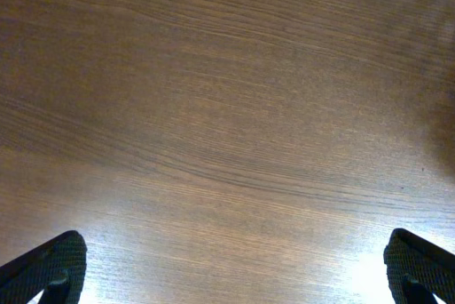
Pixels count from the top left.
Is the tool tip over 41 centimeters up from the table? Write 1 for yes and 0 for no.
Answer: 0
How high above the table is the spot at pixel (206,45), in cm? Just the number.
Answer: 0.0
